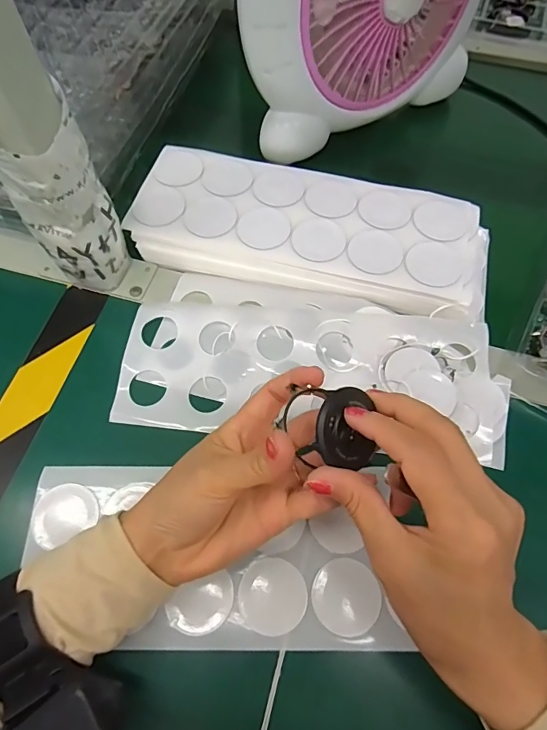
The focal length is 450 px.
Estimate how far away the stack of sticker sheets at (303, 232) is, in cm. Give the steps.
Edge pixels: (132, 202), (486, 269)
Real span ≈ 30.7 cm
Span in the image = sqrt((486 - 132)^2 + (269 - 202)^2) = 360 px
Distance = focal length * real span / span in the image = 450 * 30.7 / 360 = 38.4 cm
